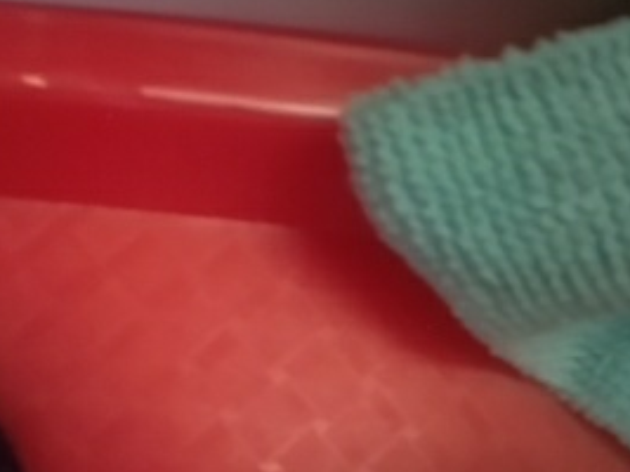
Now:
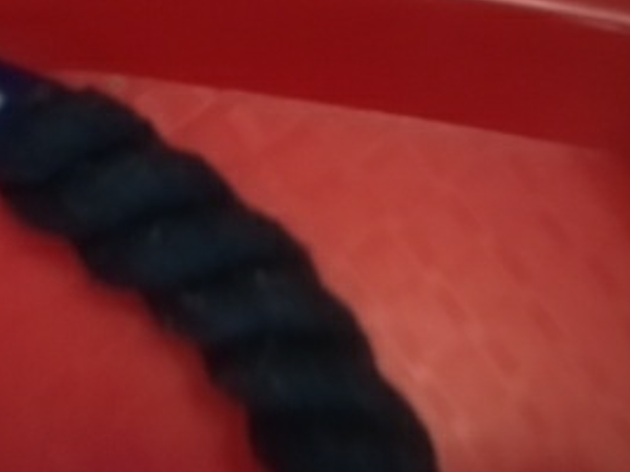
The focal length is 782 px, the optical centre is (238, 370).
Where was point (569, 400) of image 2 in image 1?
[228, 467]
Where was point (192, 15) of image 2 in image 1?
out of view
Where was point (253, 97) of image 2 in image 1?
out of view
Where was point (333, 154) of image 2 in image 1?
out of view
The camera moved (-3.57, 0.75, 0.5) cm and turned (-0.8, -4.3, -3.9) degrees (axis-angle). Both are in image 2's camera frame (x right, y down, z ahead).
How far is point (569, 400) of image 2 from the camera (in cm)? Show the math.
Match in image 1: (228, 467)
Lens distortion: small
With the camera's turn undone = (228, 467) rotated by (0.8, 4.3, 3.9) degrees = (280, 457)
Parallax in x = 280 − 569 = -289 px
Pixels from centre = 280 − 238 = 42 px
Depth = (focal length × move right − pixels from centre × move ahead) / parallax = (782 × (-3.57) − 42 × 0.5) / (-289) = (-2791.74 − 21) / (-289) = -2812.74 / (-289) = 9.7 cm
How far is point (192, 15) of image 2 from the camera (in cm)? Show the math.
Match in image 1: out of view, so can't triangulate
Depth by eye ≈ 9.3 cm
